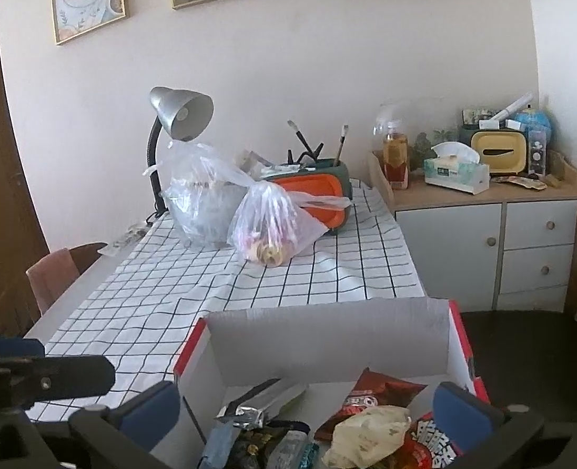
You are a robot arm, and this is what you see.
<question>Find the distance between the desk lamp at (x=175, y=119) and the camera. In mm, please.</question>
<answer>895</answer>
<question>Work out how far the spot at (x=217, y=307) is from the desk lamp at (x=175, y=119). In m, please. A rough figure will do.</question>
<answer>0.50</answer>
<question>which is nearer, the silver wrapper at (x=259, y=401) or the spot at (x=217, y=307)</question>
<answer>silver wrapper at (x=259, y=401)</answer>
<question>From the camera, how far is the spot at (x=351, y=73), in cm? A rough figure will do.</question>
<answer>111</answer>
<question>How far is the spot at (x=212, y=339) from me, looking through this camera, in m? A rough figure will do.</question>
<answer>0.44</answer>
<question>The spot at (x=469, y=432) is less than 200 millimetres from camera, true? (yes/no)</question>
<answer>Yes</answer>
